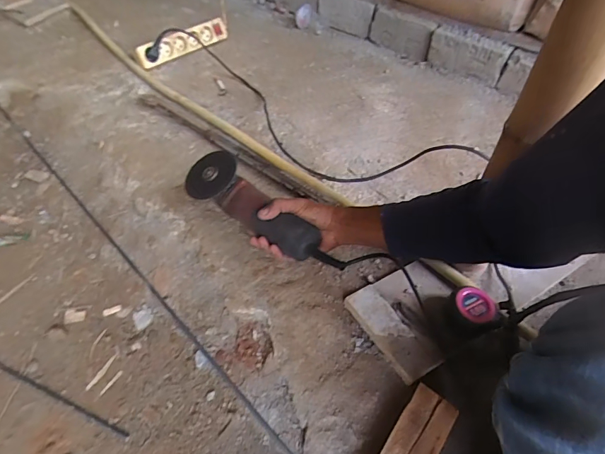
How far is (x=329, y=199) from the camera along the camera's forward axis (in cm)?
77.1

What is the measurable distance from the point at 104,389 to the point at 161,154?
1.475 feet

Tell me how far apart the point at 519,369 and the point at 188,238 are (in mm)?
599

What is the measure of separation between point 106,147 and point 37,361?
1.421 feet

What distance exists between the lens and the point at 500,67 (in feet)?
3.287

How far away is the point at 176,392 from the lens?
63.4cm

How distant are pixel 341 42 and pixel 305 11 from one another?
0.163m

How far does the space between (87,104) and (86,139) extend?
0.445 feet

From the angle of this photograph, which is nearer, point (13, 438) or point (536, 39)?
point (13, 438)

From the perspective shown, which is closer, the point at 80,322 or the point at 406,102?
the point at 80,322

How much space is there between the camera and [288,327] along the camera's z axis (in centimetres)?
61.2

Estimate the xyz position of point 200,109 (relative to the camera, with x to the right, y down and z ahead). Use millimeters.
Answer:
(-236, -274, 965)

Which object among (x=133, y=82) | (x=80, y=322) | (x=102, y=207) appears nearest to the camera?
(x=80, y=322)

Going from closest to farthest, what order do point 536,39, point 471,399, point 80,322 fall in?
point 471,399
point 80,322
point 536,39

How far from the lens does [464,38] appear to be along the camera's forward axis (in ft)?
3.326

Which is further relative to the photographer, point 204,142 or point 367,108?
point 367,108

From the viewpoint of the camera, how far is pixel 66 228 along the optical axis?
2.699ft

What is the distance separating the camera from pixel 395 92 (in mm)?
1039

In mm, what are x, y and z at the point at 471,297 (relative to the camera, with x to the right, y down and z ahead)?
(247, 103, 590)

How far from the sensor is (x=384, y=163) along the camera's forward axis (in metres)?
0.862

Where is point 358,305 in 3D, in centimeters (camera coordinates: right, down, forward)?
(8.5, 11.7, 61.2)

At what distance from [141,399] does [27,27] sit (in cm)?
113.9

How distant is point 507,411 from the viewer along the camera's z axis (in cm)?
21.6
